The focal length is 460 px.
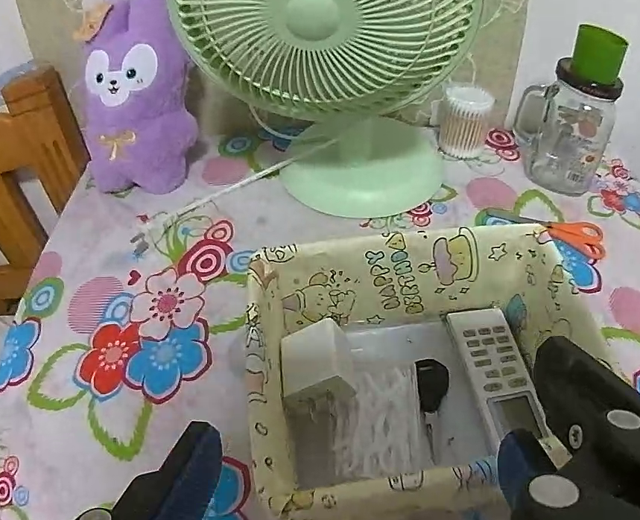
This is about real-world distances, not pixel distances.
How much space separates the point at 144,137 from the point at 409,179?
0.273 m

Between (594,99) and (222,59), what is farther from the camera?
(594,99)

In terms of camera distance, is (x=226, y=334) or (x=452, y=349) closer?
(x=452, y=349)

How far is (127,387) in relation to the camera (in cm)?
32.5

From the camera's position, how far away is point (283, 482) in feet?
0.615

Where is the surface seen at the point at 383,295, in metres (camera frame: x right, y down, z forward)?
(0.043, 0.024, 0.306)

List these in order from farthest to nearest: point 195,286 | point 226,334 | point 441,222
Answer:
point 441,222 > point 195,286 > point 226,334

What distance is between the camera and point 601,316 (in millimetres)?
341

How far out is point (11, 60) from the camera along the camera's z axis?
448 millimetres

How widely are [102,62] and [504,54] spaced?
1.477 ft

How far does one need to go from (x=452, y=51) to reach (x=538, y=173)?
223 millimetres

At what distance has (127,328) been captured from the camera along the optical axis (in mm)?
364

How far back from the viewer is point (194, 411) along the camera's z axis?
30.9 cm

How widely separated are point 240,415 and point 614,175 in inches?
19.95

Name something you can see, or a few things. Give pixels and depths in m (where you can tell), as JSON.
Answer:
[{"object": "black car key", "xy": [431, 392], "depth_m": 0.298}, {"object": "white coiled cable", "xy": [385, 422]}, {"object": "yellow cartoon-print box", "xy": [381, 496], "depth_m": 0.174}, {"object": "white block-shaped charger", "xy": [314, 358], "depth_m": 0.268}, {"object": "grey remote", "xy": [497, 369], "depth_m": 0.286}]

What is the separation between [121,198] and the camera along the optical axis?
486 millimetres

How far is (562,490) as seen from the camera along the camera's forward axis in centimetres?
5.6

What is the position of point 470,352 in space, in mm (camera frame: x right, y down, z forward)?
(103, 62, 296)
